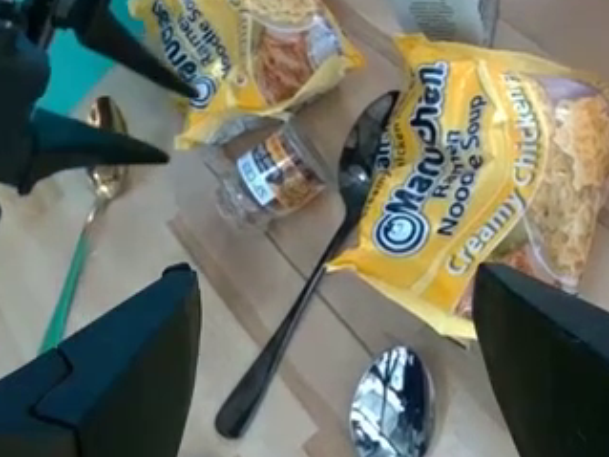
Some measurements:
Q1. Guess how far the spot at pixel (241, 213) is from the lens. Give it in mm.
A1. ~334 millimetres

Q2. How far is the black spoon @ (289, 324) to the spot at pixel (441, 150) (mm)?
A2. ~128 millimetres

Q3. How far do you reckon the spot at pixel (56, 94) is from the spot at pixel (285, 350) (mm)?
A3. ~243 millimetres

